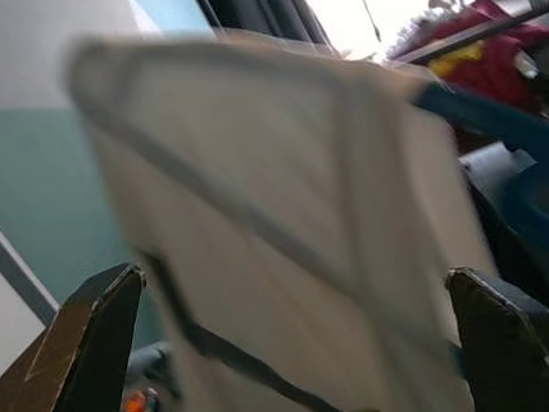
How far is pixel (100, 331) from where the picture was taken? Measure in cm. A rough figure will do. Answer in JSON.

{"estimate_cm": 8}

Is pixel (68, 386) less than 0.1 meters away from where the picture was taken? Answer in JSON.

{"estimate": true}

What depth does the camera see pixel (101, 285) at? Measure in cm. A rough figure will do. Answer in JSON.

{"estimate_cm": 10}

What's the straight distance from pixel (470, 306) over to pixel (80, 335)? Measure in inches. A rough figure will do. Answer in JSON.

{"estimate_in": 3}

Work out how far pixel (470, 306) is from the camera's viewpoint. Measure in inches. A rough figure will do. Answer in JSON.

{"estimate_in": 4}

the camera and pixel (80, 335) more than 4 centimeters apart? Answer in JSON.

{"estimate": true}

